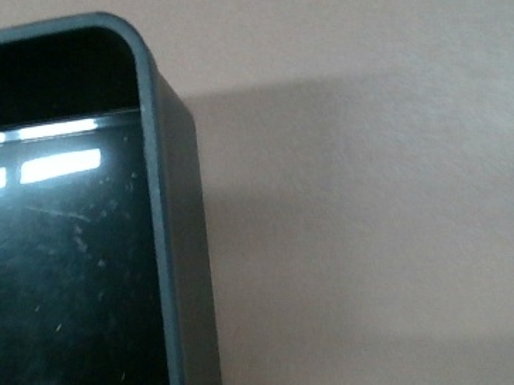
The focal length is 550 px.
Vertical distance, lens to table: 22.8 cm
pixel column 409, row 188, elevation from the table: 0.0 cm
